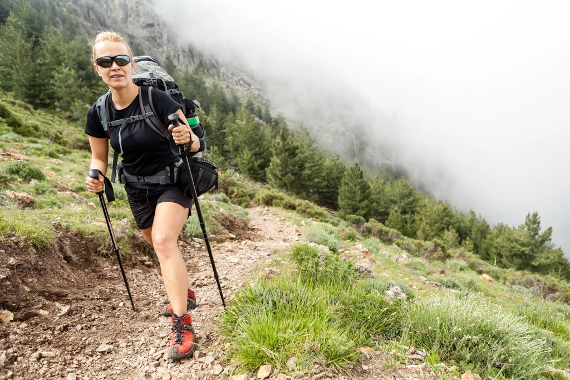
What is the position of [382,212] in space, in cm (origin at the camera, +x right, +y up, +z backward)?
(1596, -361, -4647)

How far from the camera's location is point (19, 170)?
6.85 meters

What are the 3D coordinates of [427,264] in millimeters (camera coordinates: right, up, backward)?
(5065, -2656, -10031)

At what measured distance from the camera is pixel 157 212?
2.57 metres

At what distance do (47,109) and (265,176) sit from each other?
28.0 metres

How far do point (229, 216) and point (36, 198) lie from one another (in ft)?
15.4

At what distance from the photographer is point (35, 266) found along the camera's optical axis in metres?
3.41

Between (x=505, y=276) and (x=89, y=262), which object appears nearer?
(x=89, y=262)

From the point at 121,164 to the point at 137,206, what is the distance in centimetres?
46

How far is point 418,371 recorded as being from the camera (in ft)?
7.18

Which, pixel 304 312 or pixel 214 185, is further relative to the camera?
pixel 214 185

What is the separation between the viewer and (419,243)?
58.2 feet

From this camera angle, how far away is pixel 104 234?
15.4ft

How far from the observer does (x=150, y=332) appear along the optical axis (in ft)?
9.92

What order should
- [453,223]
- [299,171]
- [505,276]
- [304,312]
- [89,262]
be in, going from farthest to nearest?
[453,223]
[299,171]
[505,276]
[89,262]
[304,312]

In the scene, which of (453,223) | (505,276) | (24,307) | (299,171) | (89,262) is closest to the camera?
(24,307)

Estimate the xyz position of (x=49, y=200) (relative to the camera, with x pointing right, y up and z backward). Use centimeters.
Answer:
(-487, -22, -586)

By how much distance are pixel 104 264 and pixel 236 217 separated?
5428 mm

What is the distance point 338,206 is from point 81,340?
45460mm

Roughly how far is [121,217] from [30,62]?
1651 inches

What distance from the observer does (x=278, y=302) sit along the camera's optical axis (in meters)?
2.53

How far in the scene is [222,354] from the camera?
2400mm

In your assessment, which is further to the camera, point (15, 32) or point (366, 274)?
point (15, 32)
